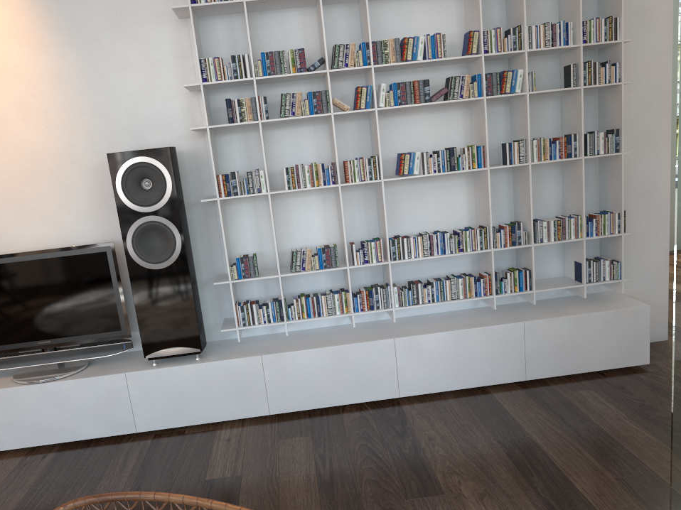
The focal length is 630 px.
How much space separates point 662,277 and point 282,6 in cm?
245

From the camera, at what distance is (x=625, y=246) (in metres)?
3.43

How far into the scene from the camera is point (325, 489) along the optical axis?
232 centimetres

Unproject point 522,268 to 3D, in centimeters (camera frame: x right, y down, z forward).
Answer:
(93, 7, 324)

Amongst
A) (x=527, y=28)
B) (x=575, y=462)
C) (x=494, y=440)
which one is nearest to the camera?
(x=575, y=462)

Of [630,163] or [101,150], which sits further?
[630,163]

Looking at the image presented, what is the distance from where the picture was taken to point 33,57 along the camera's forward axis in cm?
299

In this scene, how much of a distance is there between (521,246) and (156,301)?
1.78 meters

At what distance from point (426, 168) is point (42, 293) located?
6.31 ft

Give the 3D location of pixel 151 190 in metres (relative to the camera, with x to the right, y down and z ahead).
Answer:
(-0.86, -0.29, 2.85)

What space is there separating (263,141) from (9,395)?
5.48ft

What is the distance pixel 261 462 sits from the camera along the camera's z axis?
8.48ft

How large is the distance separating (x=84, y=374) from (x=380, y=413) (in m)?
1.42

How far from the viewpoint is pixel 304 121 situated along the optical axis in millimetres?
3159

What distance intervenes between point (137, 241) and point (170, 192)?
0.90 feet

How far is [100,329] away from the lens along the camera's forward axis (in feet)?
9.92

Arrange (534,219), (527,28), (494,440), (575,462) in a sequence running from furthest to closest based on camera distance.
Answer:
(534,219)
(527,28)
(494,440)
(575,462)

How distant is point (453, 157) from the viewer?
305 centimetres

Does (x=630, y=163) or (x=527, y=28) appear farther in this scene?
(x=630, y=163)

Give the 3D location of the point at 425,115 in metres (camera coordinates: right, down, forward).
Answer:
(0.43, -0.70, 3.21)

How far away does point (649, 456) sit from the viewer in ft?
7.64

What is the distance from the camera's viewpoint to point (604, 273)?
3.22 meters

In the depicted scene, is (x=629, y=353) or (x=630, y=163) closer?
(x=629, y=353)
